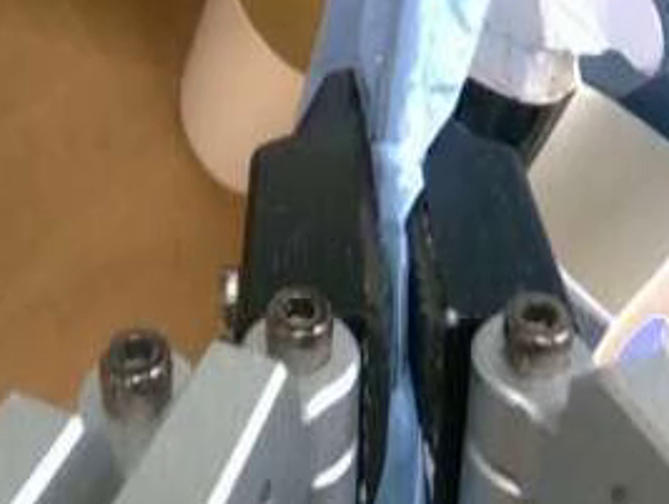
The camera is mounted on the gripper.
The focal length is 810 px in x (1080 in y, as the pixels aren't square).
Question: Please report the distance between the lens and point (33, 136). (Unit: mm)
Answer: 941

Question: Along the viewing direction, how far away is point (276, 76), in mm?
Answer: 858

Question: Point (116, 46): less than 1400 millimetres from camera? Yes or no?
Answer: yes

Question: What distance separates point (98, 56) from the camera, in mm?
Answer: 1012

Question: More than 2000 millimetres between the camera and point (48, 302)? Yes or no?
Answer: no

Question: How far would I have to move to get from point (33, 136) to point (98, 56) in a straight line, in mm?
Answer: 123

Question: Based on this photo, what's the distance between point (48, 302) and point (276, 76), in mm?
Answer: 313

